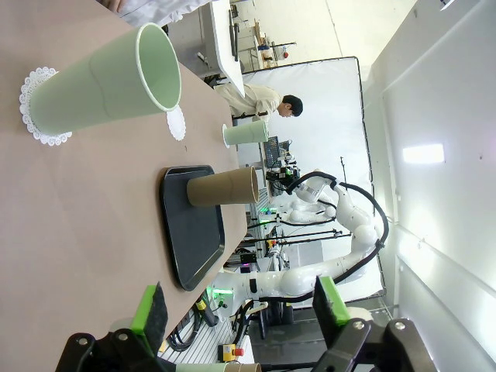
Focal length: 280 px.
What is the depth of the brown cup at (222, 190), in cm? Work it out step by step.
True size: about 7.1 cm
Endpoints: (220, 172), (224, 204)
Apparent size = sqrt((224 - 220)^2 + (204 - 172)^2) = 32 px
Distance = focal length * true size / apparent size = 280 * 7.1 / 32 = 62.1 cm
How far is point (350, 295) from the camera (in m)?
3.378
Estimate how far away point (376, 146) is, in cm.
388.8
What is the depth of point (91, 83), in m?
0.208
